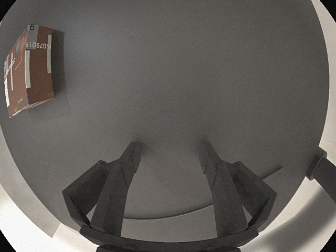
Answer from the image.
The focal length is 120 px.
Now determine: the point at (147, 234) or the point at (59, 185), which is farther from the camera?
Answer:
The point at (147, 234).
Between the point at (167, 180) and the point at (104, 182), what's closest to the camera?
Answer:
The point at (104, 182).
dist the point at (167, 180) to the point at (35, 119) (inches)? A rough figure will do.
Answer:
10in.
What depth does the camera see the point at (59, 120) at (inches)? A rough figure will do.
Answer:
5in.
